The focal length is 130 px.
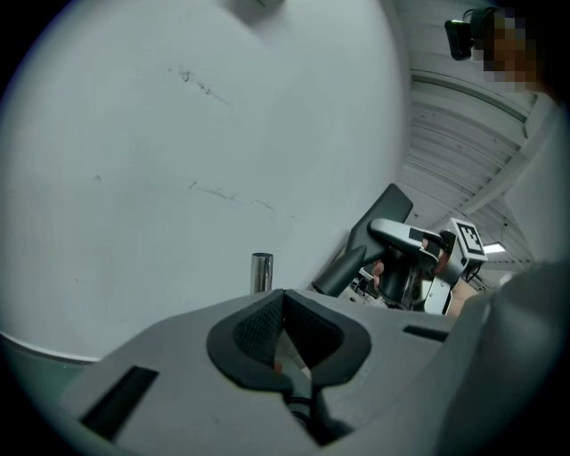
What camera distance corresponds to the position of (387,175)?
998 mm

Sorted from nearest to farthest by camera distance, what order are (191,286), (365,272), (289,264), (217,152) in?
(217,152) < (191,286) < (289,264) < (365,272)

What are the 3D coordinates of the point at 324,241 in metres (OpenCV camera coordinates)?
(0.216, 0.081, 0.711)

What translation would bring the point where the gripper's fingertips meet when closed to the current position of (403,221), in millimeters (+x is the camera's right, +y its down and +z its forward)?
(200, -63, 80)

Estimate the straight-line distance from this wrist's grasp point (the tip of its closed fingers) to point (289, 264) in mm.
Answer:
477

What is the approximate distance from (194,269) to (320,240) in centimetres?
54.7

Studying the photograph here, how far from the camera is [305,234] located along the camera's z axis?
53.8 cm

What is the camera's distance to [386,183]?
107.2cm

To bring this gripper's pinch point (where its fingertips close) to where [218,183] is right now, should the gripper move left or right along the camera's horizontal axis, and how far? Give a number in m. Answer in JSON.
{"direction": "left", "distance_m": 0.133}

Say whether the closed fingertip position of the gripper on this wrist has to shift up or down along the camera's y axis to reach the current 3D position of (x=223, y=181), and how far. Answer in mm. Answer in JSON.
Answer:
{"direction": "up", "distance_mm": 140}

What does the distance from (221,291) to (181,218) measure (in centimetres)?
27.6

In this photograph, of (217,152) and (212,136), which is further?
(217,152)

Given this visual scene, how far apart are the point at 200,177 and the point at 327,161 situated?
0.37 meters

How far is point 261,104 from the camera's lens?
0.648ft

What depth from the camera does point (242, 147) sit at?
22.5 cm

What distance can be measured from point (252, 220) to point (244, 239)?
0.185 feet

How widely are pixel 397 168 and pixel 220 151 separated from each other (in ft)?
5.97

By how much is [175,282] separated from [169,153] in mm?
285

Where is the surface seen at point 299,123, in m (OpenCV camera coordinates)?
(0.034, -0.244, 0.269)

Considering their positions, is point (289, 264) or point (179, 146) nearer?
point (179, 146)

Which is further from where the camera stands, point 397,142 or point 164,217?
point 397,142

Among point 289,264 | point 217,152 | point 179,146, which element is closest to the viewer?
point 179,146

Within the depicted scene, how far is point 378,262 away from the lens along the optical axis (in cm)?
17.6

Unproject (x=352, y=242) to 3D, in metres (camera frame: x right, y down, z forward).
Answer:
(0.094, 0.022, 0.176)

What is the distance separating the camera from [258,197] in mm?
307

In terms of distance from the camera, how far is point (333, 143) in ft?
1.23

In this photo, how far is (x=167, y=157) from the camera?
15.3 centimetres
